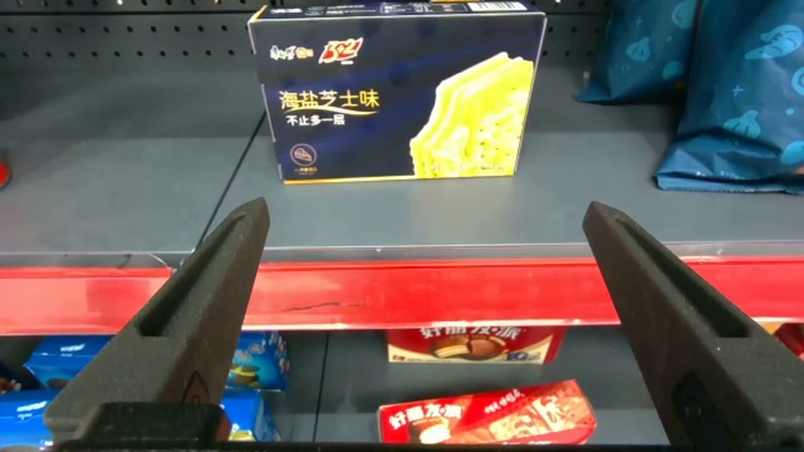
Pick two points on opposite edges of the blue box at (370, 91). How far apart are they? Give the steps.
Real size ≈ 18.6 cm
Opposite edges: (263, 96), (532, 86)
Size in pixels = √((532 - 263)² + (96 - 86)²) = 269 px
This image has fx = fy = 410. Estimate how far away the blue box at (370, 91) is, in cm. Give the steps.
Distance from the camera = focal length × real size / size in pixels = 410 × 18.6 / 269 = 28.3 cm
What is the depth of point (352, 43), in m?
0.257
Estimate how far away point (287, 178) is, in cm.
31.2
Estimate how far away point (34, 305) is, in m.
0.260
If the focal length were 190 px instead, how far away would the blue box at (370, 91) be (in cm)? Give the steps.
Distance from the camera = focal length × real size / size in pixels = 190 × 18.6 / 269 = 13.1 cm
